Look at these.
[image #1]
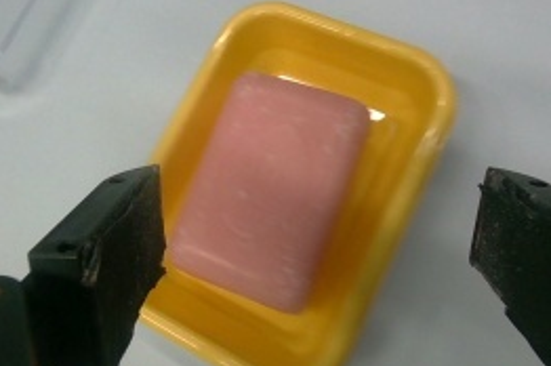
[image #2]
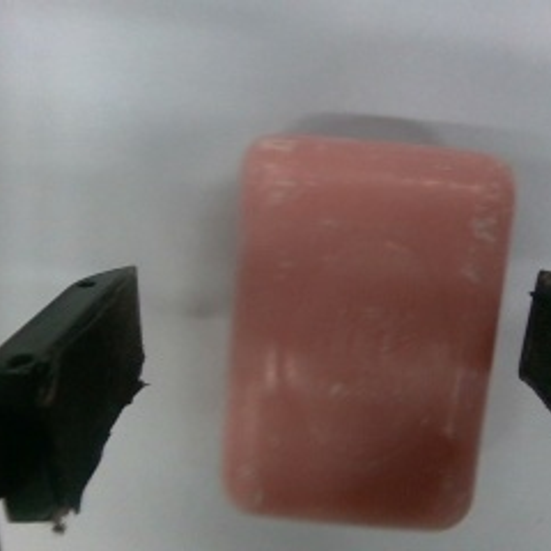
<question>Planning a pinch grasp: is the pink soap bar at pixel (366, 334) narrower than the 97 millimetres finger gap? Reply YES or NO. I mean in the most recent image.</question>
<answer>YES.</answer>
